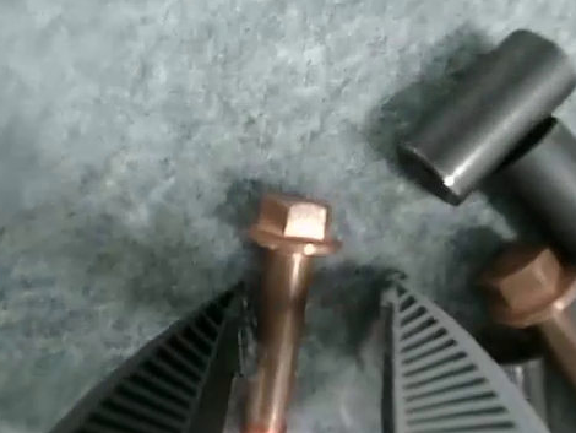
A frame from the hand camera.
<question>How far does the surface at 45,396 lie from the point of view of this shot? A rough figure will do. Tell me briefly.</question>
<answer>Around 117 mm.</answer>
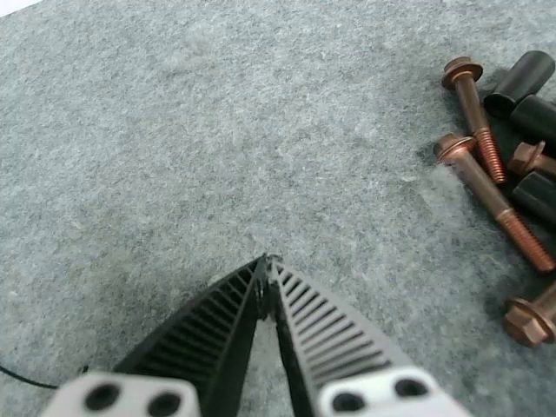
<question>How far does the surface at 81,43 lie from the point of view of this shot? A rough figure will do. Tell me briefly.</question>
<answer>Around 341 mm.</answer>
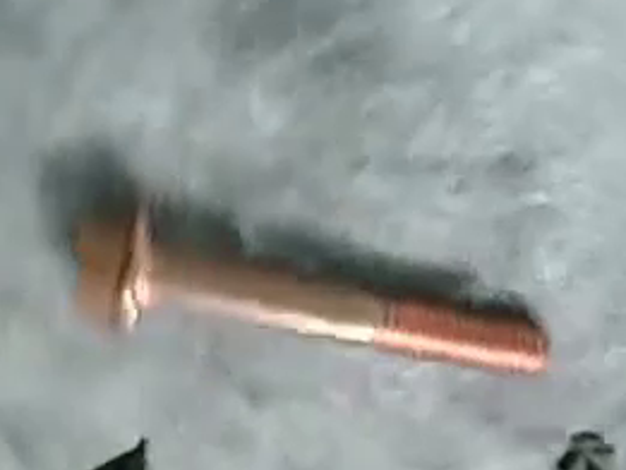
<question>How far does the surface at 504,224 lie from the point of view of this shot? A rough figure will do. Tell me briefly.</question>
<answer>Around 170 mm.</answer>
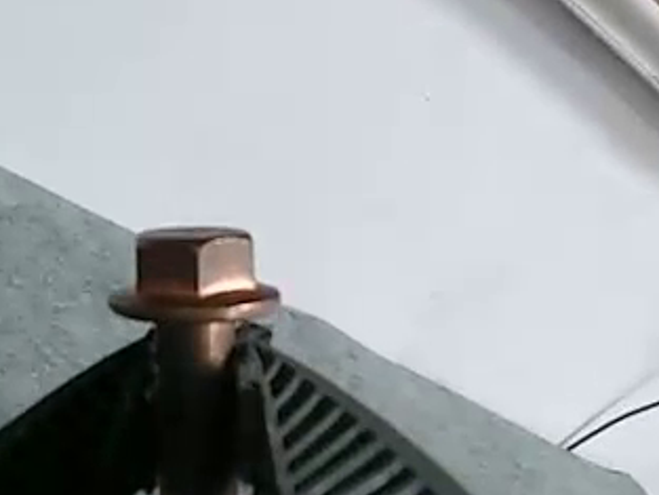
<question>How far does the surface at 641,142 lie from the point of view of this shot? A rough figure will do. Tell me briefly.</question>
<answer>Around 621 mm.</answer>
